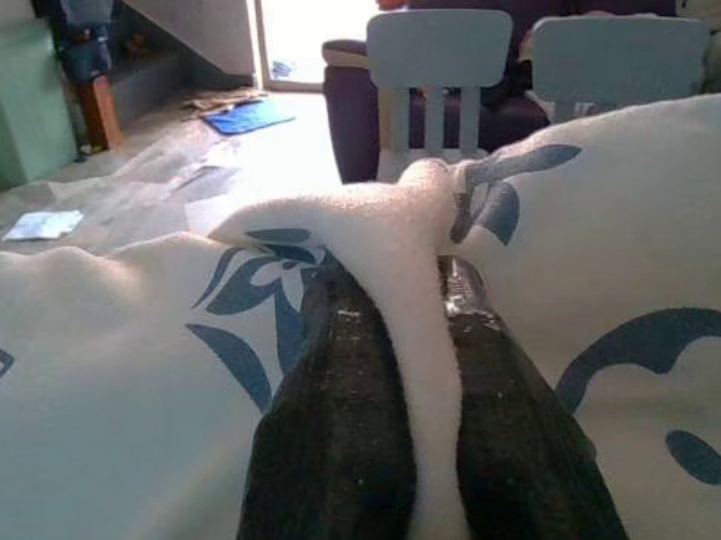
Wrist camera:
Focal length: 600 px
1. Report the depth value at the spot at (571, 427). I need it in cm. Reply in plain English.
6 centimeters, roughly.
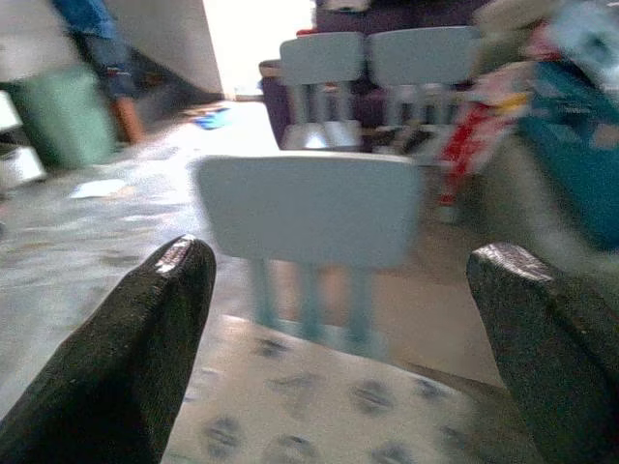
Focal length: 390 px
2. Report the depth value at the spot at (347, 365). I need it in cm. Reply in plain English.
60 centimeters, roughly.
